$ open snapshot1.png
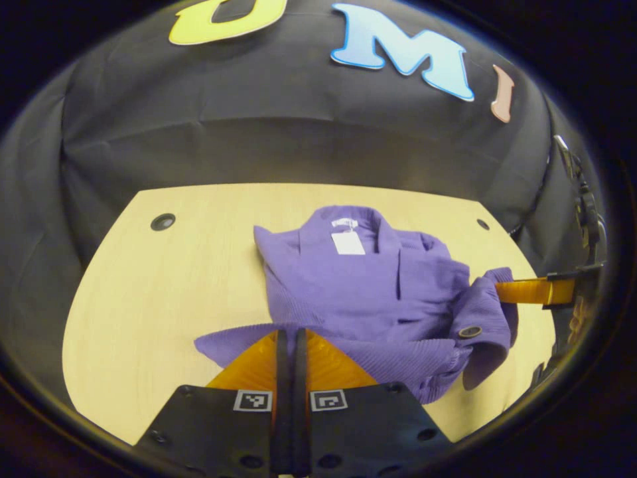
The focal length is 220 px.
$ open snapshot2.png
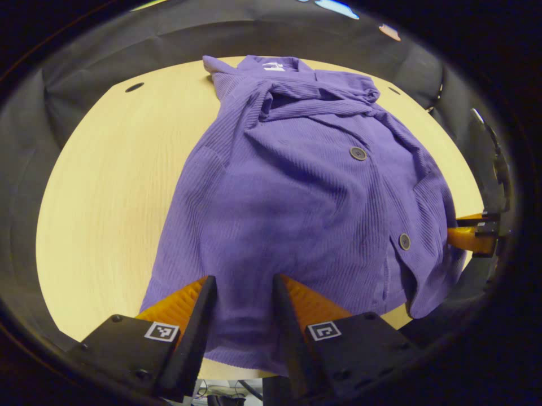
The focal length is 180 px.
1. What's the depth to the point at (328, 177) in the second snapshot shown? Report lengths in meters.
0.17
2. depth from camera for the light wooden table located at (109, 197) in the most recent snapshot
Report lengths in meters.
0.16
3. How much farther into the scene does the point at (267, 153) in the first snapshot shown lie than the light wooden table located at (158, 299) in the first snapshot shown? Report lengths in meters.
0.23
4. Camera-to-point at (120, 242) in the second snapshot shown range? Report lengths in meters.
0.14
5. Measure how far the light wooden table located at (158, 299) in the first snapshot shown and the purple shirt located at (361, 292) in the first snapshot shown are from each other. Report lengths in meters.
0.30
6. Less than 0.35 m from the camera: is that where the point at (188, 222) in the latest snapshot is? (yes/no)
yes
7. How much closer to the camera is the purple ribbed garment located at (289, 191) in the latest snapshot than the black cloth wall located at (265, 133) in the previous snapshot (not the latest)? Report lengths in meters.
0.26
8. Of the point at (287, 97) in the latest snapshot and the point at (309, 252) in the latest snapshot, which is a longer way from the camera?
point at (287, 97) in the latest snapshot
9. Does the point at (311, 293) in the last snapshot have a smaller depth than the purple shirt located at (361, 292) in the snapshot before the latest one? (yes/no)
yes
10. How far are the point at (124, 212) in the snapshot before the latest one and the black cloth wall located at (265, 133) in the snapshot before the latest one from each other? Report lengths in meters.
0.43
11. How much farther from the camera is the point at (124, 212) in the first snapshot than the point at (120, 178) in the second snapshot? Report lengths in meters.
0.20
